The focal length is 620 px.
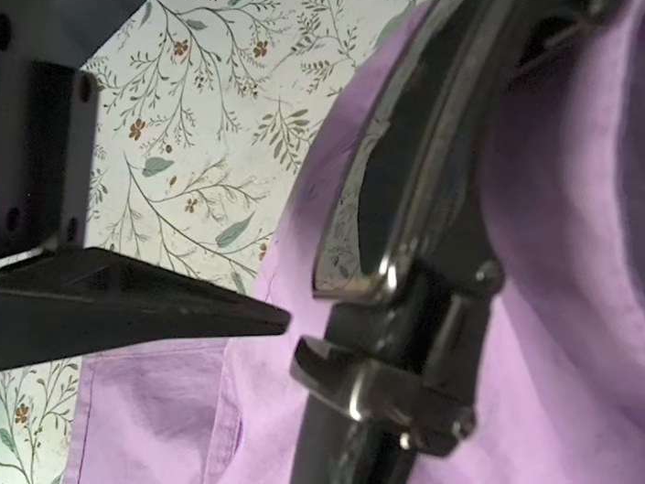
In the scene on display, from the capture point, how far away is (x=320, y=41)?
473mm

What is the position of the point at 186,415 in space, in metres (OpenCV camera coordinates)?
(-0.087, 0.105, 0.383)

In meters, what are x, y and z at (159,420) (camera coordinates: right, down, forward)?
(-0.106, 0.109, 0.390)

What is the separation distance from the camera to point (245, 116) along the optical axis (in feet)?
1.576

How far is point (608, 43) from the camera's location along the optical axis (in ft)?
0.305

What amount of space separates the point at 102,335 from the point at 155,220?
342mm

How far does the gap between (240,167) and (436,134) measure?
390mm

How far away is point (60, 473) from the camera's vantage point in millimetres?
430

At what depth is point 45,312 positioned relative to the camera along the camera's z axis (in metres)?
0.147

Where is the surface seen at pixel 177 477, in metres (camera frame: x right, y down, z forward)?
(-0.091, 0.137, 0.367)

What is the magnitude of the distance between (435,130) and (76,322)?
106 millimetres

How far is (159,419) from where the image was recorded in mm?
390

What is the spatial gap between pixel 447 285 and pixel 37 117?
0.144 metres

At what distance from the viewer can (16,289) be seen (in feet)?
0.482

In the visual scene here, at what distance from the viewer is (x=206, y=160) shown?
1.583ft

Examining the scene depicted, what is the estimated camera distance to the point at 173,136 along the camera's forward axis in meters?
0.512
